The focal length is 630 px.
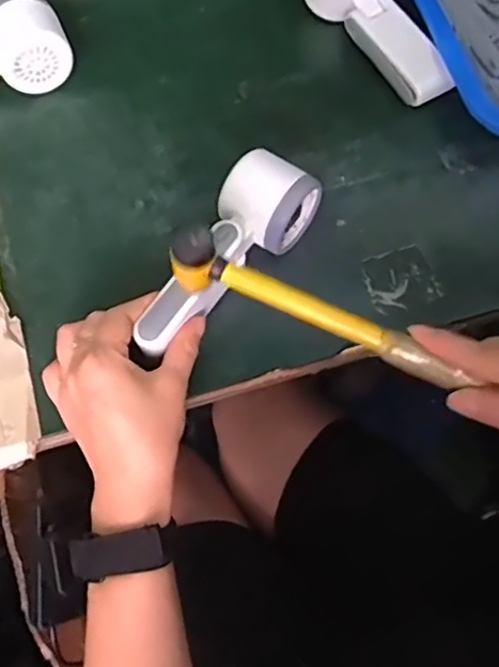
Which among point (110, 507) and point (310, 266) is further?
point (310, 266)

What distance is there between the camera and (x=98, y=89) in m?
0.528

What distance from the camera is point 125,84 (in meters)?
0.534

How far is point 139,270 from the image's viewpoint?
44.1cm

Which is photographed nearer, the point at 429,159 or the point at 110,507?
the point at 110,507

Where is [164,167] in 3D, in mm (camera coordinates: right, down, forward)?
(-67, -131, 496)

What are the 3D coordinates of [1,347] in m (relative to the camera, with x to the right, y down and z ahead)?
(-0.166, 0.010, 0.421)

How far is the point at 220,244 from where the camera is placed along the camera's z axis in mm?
417

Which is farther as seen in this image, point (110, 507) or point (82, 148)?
point (82, 148)

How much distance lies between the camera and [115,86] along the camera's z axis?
1.743 ft

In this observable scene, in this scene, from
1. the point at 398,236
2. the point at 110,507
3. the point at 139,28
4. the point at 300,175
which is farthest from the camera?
the point at 139,28

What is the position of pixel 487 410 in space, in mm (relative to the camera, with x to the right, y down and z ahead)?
(126, 41, 337)

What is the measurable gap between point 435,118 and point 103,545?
414 millimetres

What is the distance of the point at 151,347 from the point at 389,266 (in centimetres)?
18.7

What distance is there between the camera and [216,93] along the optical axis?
53.1 cm

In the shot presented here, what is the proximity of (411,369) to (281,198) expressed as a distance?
149 millimetres

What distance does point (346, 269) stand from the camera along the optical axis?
0.460 m

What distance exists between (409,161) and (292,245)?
0.129 m

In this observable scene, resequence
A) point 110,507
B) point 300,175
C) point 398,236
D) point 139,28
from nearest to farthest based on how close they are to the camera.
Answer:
point 110,507 < point 300,175 < point 398,236 < point 139,28

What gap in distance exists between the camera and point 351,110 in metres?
0.521

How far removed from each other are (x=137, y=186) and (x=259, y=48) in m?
0.174

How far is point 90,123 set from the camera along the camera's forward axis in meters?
0.510

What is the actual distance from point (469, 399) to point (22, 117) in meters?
0.409
